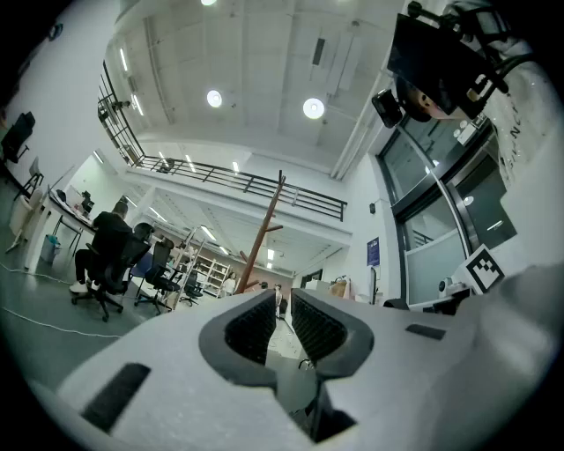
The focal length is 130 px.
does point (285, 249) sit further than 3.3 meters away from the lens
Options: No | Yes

Yes

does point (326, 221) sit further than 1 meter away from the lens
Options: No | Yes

Yes

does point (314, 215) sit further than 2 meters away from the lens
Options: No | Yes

Yes

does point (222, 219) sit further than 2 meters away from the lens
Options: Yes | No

Yes

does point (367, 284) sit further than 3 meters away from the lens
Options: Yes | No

No

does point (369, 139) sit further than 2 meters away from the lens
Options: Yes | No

Yes

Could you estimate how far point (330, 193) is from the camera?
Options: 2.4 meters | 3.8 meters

3.8 meters

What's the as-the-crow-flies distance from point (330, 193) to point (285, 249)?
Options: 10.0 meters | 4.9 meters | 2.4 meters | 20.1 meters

2.4 meters

